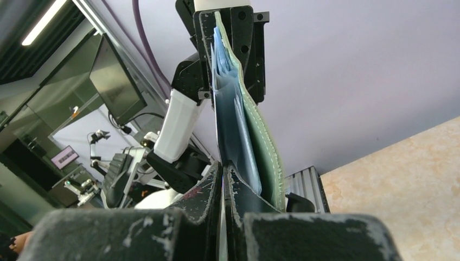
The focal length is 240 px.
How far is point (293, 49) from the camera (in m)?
0.644
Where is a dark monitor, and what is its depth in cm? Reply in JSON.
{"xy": [110, 78], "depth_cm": 67.8}
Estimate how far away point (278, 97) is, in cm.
71.4
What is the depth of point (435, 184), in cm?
49.6
